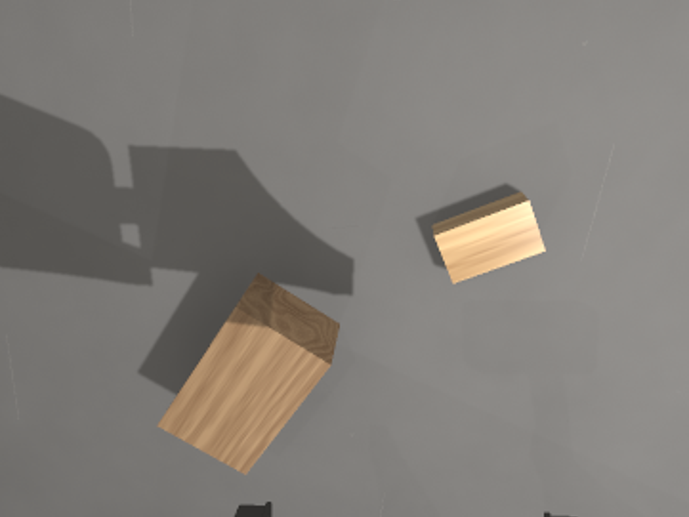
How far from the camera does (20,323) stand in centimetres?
27.6

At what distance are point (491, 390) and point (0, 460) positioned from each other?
0.897ft

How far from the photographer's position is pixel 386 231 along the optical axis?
0.785 feet

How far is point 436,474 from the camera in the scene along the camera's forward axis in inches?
11.25

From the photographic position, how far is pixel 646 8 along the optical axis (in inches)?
7.73

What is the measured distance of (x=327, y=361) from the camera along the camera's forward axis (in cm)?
22.5

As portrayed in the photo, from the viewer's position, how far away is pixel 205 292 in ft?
0.85

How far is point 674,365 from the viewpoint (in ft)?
0.82

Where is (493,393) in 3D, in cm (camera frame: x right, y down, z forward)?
(7.5, 6.8, 26.4)

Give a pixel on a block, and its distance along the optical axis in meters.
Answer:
[489,237], 0.220 meters

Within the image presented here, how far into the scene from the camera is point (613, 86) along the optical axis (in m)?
0.21

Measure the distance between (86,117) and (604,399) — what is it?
10.76 inches

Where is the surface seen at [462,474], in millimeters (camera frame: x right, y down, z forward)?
(64, 116, 284)
